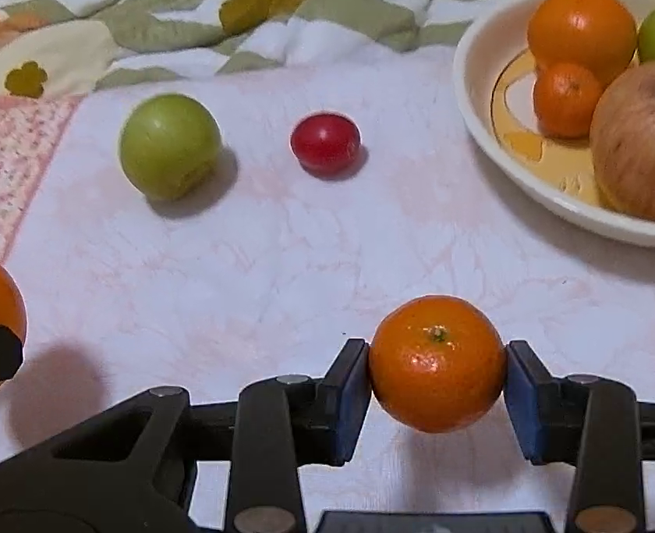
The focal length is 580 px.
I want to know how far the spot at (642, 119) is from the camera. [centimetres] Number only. 19.1
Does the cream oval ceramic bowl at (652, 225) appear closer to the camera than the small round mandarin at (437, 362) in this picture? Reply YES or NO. NO
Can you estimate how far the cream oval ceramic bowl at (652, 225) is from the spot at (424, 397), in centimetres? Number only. 13.1
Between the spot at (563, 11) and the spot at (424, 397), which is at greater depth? spot at (563, 11)
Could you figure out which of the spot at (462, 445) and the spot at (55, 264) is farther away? spot at (55, 264)
